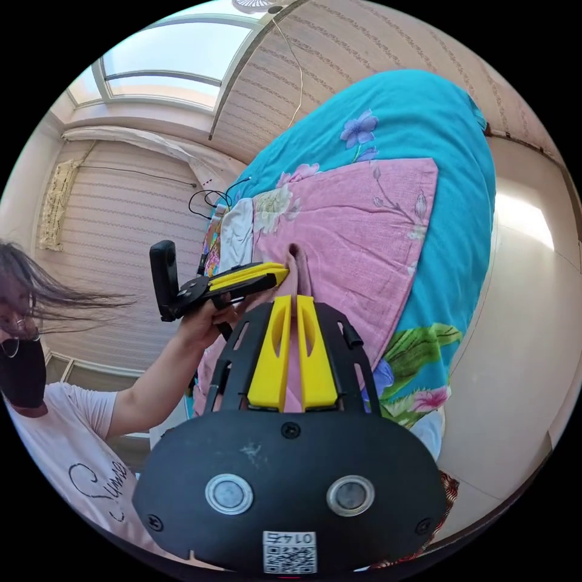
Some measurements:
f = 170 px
Prompt: What's the camera depth reading for the point at column 315, row 393?
a. 6 centimetres
b. 9 centimetres
Response: a

Prompt: How much distance separates the camera from the point at column 385, row 427?
a. 8 centimetres
b. 2 centimetres
c. 17 centimetres
d. 4 centimetres
Response: d

Prompt: Compute the depth of the point at column 314, row 430 in camera coordinates.
a. 3 centimetres
b. 7 centimetres
c. 4 centimetres
Response: c

Prompt: Which sits closer to the camera, the point at column 255, row 438 or the point at column 319, row 378, in this frame?
a. the point at column 319, row 378
b. the point at column 255, row 438
Response: b

Prompt: how far away is the point at column 256, row 422 from the camera in this shot
a. 3 centimetres
b. 6 centimetres
c. 5 centimetres
d. 2 centimetres
Response: c

Prompt: The point at column 319, row 378 is how far from the point at column 327, row 418? (in centimetres) A rough figure will do.
Response: 2 centimetres.

Prompt: How far is the point at column 327, row 418 from where the picture was taken?
a. 5 centimetres
b. 22 centimetres
c. 8 centimetres
d. 13 centimetres
Response: a

